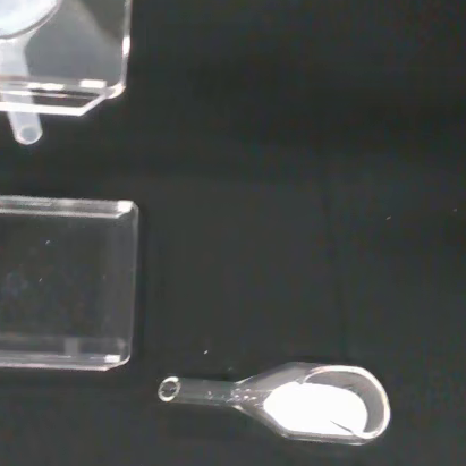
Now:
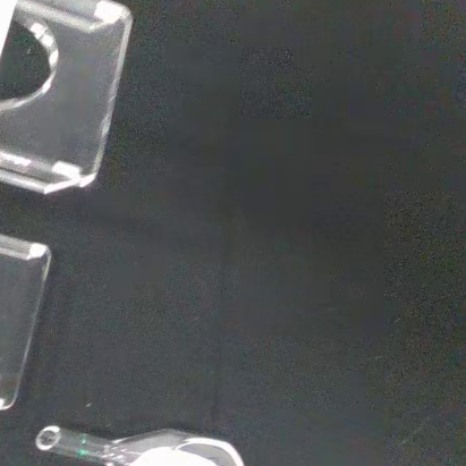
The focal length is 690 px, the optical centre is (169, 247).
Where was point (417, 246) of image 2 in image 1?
out of view
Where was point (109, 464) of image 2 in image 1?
[237, 406]
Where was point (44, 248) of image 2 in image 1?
[130, 204]
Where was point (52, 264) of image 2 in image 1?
[141, 218]
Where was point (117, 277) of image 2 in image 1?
[212, 218]
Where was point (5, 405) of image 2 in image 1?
[121, 361]
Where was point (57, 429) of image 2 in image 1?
[177, 378]
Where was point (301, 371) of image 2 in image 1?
[431, 281]
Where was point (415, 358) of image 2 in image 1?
out of view
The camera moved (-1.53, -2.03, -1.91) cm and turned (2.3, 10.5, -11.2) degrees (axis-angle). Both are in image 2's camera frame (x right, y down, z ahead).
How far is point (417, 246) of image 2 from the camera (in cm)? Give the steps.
In image 1: out of view, so can't triangulate
Depth by eye: about 49.8 cm
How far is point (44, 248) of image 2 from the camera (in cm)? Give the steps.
In image 1: (130, 204)
Lens distortion: small
Without the rotation = (130, 204) rotated by (-2.3, -10.5, 11.2) degrees = (8, 211)
Parallax in y = 211 - 248 = -37 px
Pixels from centre = 211 - 247 = -36 px
Depth = (focal length * move down - pixels from centre * move ahead) / parallax = (690 * (-2.03) - (-36) * (-1.91)) / (-37) = (-1400.7 - 68.76) / (-37) = -1469.46 / (-37) = 39.7 cm
